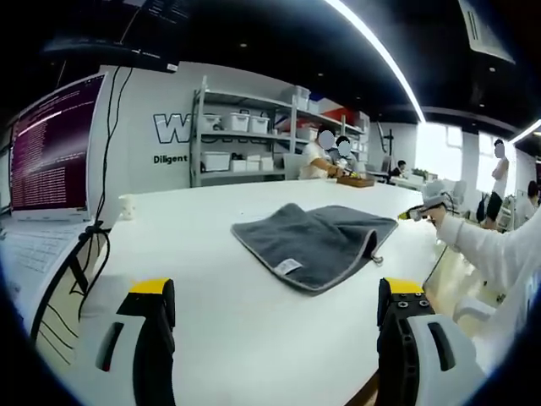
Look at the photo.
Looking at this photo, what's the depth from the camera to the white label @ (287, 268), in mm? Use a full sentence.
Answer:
From the viewpoint of this photo, the white label @ (287, 268) is 330 millimeters away.
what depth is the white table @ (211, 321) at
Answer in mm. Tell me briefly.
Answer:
The white table @ (211, 321) sits 200 millimeters from the camera.
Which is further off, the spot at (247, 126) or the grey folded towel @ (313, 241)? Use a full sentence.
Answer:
Out of the spot at (247, 126) and the grey folded towel @ (313, 241), the one further from the camera is the spot at (247, 126).
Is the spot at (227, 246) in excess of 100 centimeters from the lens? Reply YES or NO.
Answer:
NO.
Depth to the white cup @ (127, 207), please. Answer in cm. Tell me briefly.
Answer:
The white cup @ (127, 207) is at a depth of 48.3 centimeters.
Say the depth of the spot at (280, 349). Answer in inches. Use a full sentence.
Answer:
The distance between the lens and the spot at (280, 349) is 6.5 inches.
